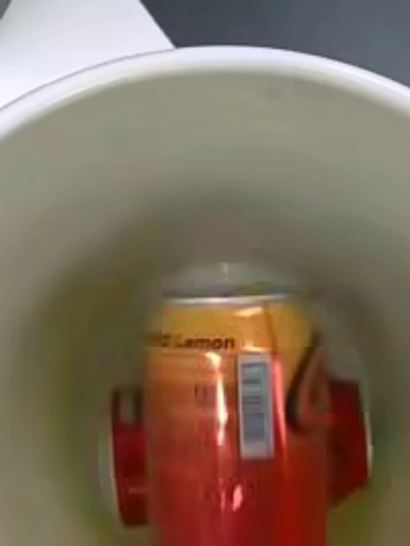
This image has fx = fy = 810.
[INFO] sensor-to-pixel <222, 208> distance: 29.3 cm
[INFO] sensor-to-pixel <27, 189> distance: 23.1 cm
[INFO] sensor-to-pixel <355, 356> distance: 37.7 cm
